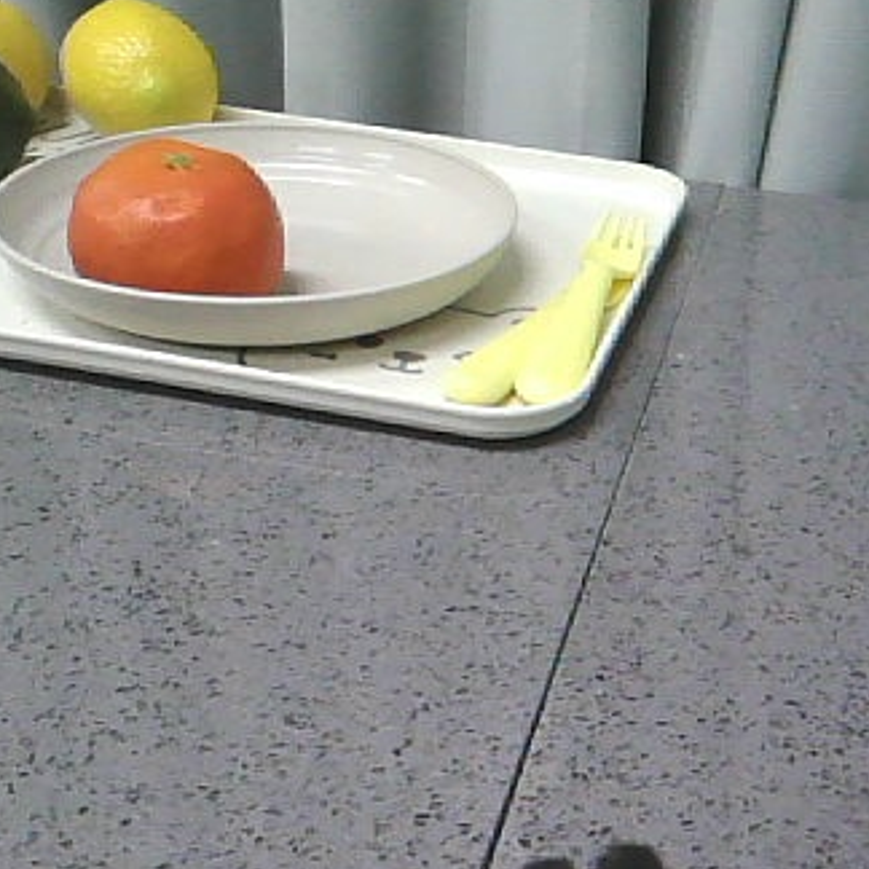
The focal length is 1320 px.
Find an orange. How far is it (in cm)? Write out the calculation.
Location: (175, 215)
Edges: (72, 205), (280, 224)
Apparent size = √((280 - 72)² + (224 - 205)²) = 209 px
Real size ≈ 6.8 cm
Depth = focal length × real size / apparent size = 1320 × 6.8 / 209 = 42.9 cm
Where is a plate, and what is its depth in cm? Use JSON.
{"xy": [395, 223], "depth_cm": 57.2}
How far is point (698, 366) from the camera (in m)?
0.495
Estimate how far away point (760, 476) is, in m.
0.430
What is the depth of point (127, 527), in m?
0.381
